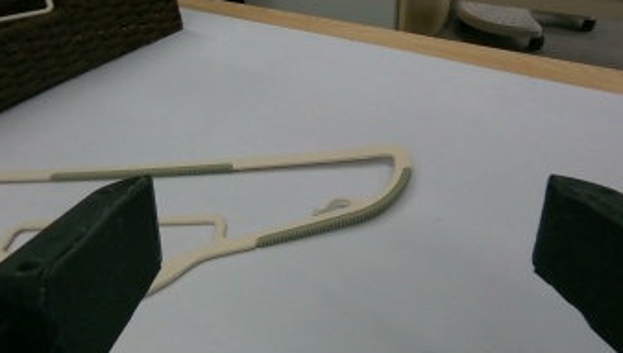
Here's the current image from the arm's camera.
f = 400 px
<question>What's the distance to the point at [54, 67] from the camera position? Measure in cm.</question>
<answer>42.6 centimetres</answer>
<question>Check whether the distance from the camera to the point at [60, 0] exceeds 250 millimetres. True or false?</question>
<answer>True</answer>
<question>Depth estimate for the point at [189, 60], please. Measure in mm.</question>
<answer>469 millimetres</answer>
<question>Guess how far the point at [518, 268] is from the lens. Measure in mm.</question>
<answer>230 millimetres</answer>
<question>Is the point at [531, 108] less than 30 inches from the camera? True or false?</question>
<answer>True</answer>
